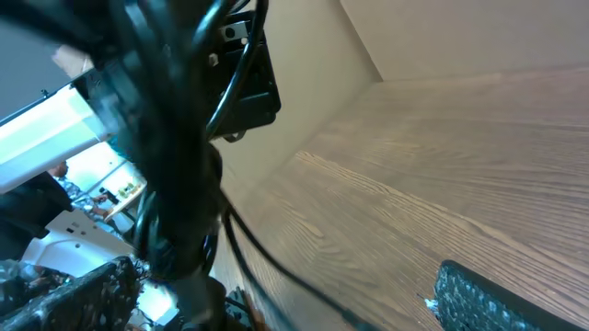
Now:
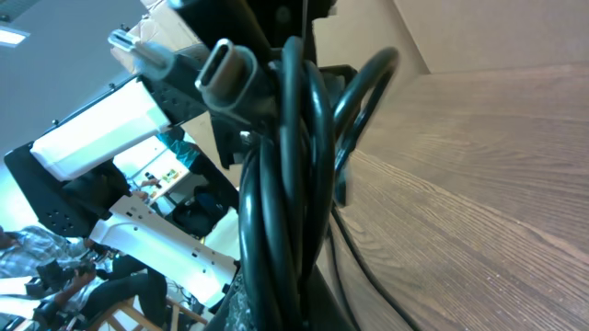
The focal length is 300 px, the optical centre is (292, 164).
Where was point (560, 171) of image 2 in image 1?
[495, 168]
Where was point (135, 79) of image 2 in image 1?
[68, 85]
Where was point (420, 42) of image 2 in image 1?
[372, 52]
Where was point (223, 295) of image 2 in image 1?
[176, 311]
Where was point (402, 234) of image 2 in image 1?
[359, 236]
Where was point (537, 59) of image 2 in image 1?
[474, 67]
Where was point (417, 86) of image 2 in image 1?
[371, 94]
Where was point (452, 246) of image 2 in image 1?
[405, 244]
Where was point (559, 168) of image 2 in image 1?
[494, 166]
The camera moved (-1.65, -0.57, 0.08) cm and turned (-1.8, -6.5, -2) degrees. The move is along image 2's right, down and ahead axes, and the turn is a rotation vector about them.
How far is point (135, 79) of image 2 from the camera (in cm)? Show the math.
In image 1: (68, 85)
Lens distortion: small
Corrected for the turn = (68, 85) rotated by (1.8, 6.5, 2) degrees = (118, 74)
Disparity in x = 118 − 135 = -17 px
Pixels from centre = 118 − 292 = -174 px
Depth = (focal length × move right − pixels from centre × move ahead) / disparity = (300 × (-1.65) − (-174) × 0.08) / (-17) = (-495 − (-13.92)) / (-17) = -481.08 / (-17) = 28.3 cm
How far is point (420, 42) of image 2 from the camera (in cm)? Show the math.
In image 1: (372, 52)
Lens distortion: small
Corrected for the turn = (372, 52) rotated by (1.8, 6.5, 2) degrees = (415, 40)
Disparity in x = 415 − 420 = -5 px, too small to triangulate
Depth ≈ 94.7 cm
